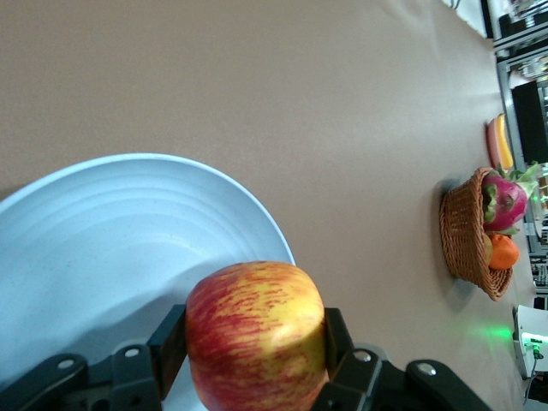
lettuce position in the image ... Lettuce not visible.
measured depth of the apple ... 4.9 in.
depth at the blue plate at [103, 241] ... 6.5 in.
